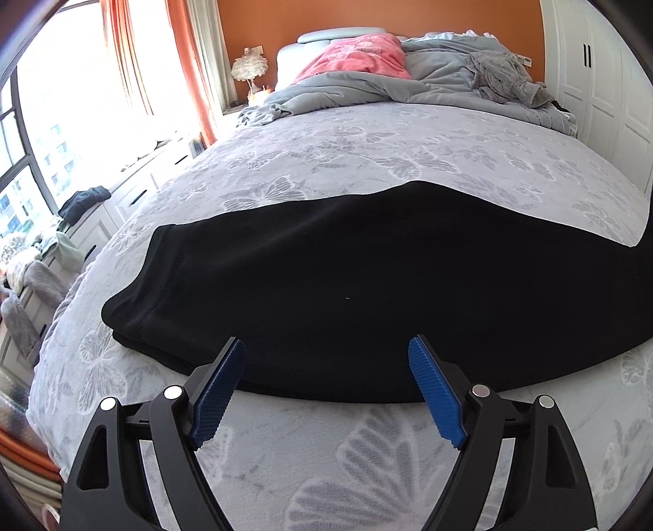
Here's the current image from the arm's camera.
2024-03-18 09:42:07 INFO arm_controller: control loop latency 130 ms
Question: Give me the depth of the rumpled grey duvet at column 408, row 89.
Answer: 81.4 centimetres

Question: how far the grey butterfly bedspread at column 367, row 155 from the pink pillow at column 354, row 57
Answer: 92.1 centimetres

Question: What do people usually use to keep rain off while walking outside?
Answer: An umbrella

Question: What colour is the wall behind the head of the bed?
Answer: The wall behind the bed is orange.

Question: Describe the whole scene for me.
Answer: This is a bedroom with a large bed, and a dark piece of clothing is laid out flat across its patterned cover. Bedding is bunched up near the headboard, with a window and curtains on the left and white cupboards on the right. The gripper's two jaws reach in from the bottom of the view.

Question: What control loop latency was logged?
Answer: 130 ms

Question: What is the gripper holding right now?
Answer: Nothing, it's empty.

